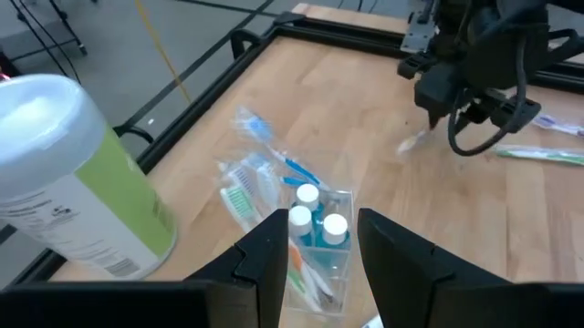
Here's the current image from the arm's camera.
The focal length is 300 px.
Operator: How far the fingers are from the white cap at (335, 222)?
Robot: around 6.6 in
